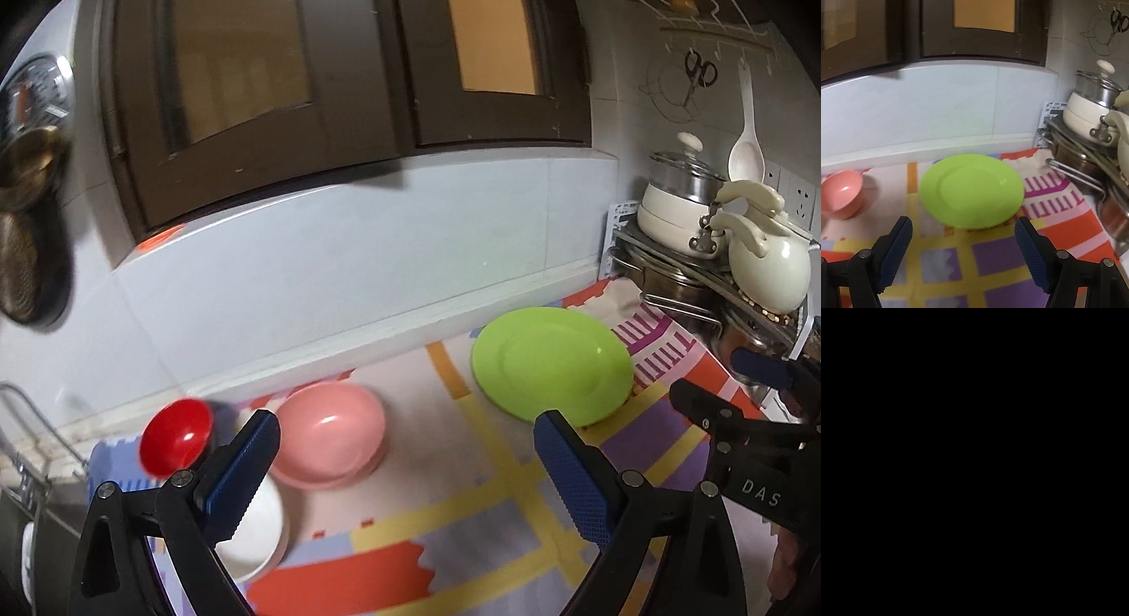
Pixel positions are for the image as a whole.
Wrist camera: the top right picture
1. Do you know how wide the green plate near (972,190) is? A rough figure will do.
About 21 cm.
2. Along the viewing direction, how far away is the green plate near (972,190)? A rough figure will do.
Roughly 37 cm from the viewpoint.
